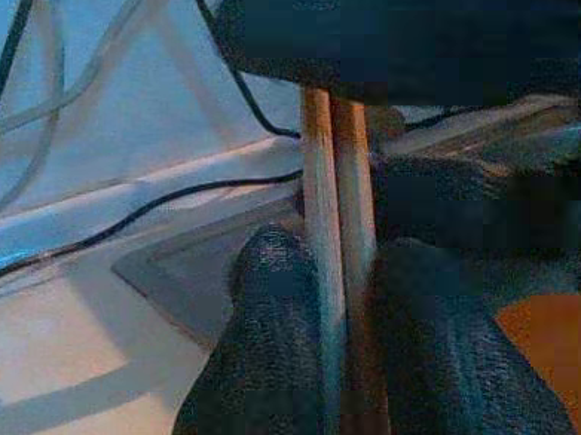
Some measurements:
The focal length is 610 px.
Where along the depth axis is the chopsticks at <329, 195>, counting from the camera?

approximately 103 mm

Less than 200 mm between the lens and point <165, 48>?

no

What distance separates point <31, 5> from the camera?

approximately 364 mm

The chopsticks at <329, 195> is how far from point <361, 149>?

approximately 11 mm

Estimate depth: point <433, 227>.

approximately 130 mm

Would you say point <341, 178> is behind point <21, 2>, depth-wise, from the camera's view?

no

